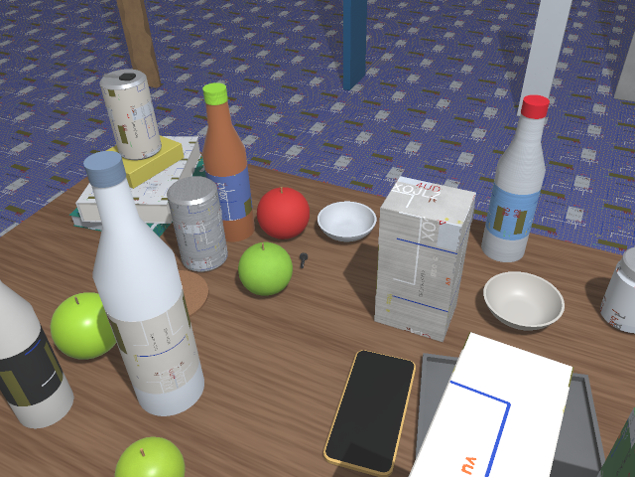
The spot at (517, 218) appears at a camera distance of 0.76 metres.
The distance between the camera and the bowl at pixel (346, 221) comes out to 0.89 metres.
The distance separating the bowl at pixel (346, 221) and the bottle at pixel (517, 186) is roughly 0.26 metres.
